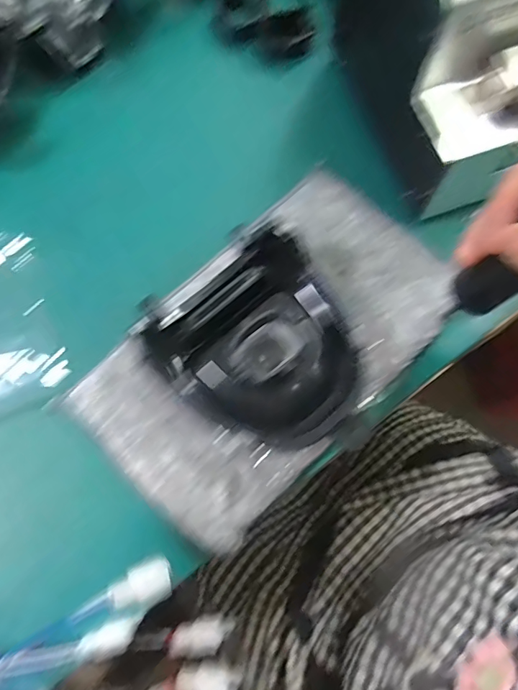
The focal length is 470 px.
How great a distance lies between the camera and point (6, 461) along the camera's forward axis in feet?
1.132

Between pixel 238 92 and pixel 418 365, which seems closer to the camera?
pixel 418 365

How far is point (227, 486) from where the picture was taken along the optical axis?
0.305m

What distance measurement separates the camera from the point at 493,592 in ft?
0.881

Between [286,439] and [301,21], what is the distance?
362mm

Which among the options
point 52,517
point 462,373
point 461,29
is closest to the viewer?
point 461,29

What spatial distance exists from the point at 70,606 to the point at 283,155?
40.6cm

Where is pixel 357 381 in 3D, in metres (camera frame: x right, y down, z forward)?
(0.063, 0.023, 0.299)

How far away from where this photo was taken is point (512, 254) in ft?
0.738

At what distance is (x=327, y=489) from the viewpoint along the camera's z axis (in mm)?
555

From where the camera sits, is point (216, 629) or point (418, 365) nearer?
point (216, 629)

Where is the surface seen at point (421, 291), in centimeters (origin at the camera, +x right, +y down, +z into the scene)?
(12.1, -4.0, 35.0)

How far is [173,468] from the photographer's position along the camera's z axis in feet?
1.030

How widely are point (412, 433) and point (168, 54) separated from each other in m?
0.461

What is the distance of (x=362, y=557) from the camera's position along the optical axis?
0.440 meters

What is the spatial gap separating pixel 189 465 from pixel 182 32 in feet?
1.256

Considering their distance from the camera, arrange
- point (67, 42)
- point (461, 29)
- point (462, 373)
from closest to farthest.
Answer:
point (461, 29), point (67, 42), point (462, 373)

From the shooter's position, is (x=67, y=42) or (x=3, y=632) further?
(x=67, y=42)

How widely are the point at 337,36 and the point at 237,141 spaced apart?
0.123 meters

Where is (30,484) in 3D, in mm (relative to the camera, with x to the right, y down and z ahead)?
(-166, 102, 343)

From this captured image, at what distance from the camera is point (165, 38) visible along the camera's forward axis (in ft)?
1.411

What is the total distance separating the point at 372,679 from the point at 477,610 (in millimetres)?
109

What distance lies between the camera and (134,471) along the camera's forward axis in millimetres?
318
